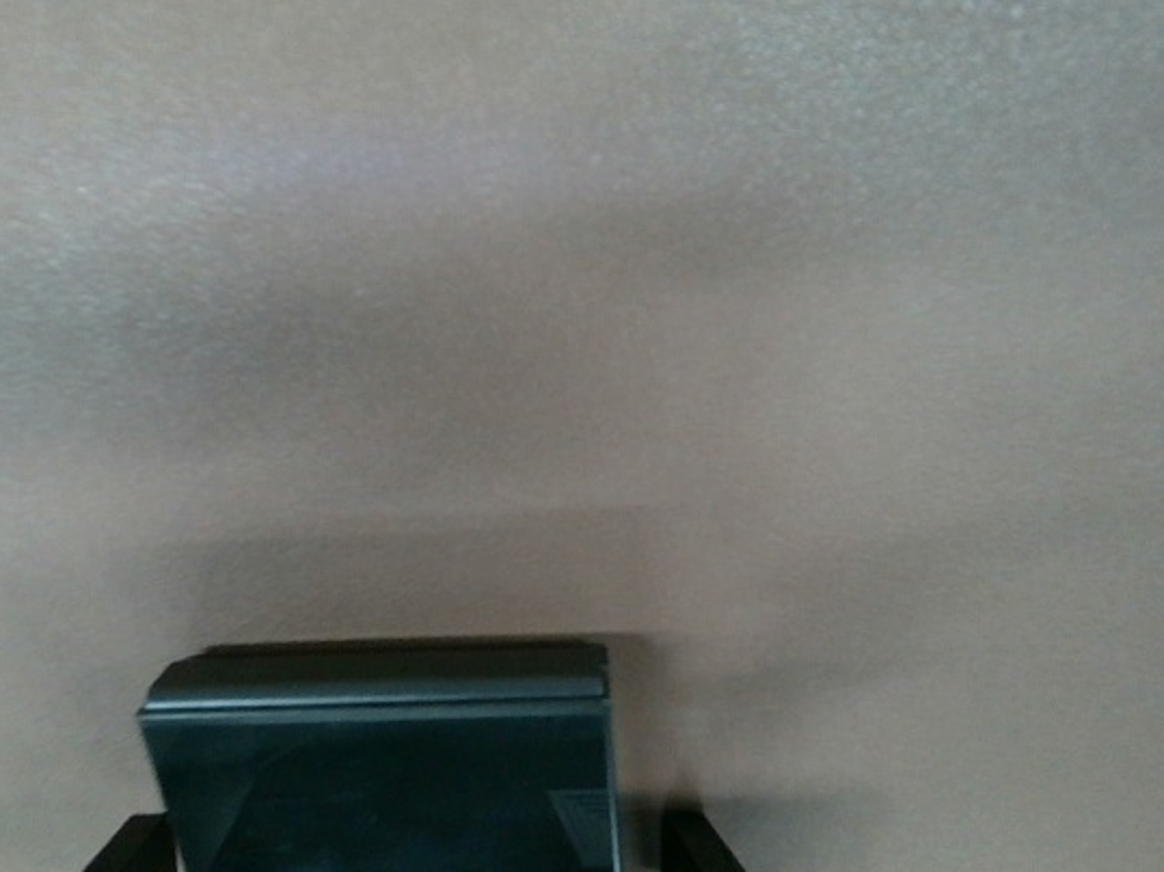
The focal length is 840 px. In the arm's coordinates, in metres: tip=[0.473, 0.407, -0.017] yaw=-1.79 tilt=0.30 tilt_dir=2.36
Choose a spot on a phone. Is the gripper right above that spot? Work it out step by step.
Phone: pixel (400, 842)
Where the gripper would land: (423, 825)
Offset right in the image ≈ 0.003 m
Offset up in the image ≈ 0.021 m (measured parallel to the ground, though from here the point appears below the landing spot)
Image right, in the arm's axes = (cos(yaw), sin(yaw)) = (cos(-1.79), sin(-1.79)) = (-0.217, -0.976)
Image up, in the arm's axes = (-sin(yaw), cos(yaw)) = (0.976, -0.217)
Move = offset right × image right + offset up × image up = 0.003 × (-0.217, -0.976) + 0.021 × (0.976, -0.217) = (0.020, -0.007) m
Target = tip + move = (0.473, 0.407) + (0.020, -0.007) = (0.493, 0.400) m
Length of the move = √(0.020² + (-0.007)²) = 0.021 m
Lined up (within 0.02 m)? 0.021 ≥ 0.02, so no
